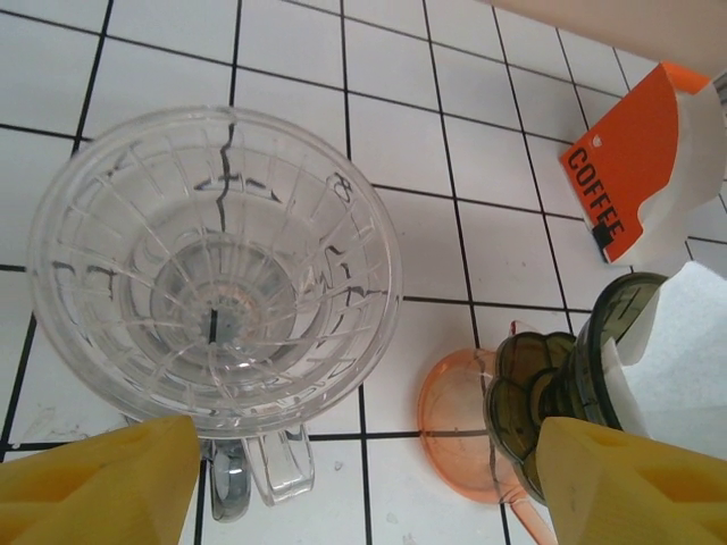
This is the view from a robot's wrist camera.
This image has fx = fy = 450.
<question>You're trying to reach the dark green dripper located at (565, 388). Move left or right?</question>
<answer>Right</answer>
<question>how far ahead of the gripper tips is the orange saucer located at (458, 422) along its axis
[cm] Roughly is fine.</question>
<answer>17 cm</answer>
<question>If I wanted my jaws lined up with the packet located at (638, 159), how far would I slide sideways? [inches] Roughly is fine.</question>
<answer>Right by 10 in</answer>
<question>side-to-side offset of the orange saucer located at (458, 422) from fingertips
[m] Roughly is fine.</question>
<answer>Right by 0.07 m</answer>
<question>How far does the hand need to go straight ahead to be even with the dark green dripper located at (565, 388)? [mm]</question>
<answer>92 mm</answer>
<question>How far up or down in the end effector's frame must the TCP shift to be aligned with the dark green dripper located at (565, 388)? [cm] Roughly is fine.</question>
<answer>Down by 7 cm</answer>
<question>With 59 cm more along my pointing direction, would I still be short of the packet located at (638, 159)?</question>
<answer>No</answer>
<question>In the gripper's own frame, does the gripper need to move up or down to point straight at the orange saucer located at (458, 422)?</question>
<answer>Down</answer>
